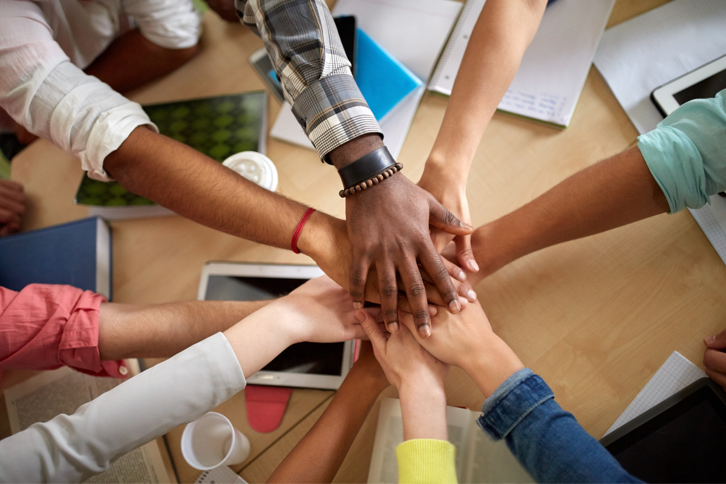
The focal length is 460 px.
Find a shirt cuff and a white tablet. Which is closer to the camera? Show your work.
Shirt cuff: pixel (334, 112), depth ~ 57.3 cm
White tablet: pixel (273, 287), depth ~ 66.8 cm
Depths: 57.3 < 66.8
Closer: shirt cuff
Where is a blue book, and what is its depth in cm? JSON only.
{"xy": [381, 76], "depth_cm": 70.0}
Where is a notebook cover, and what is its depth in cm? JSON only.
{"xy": [196, 133], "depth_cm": 74.2}
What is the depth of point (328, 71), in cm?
57.4
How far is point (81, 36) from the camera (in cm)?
79.2
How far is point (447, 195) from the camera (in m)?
0.622
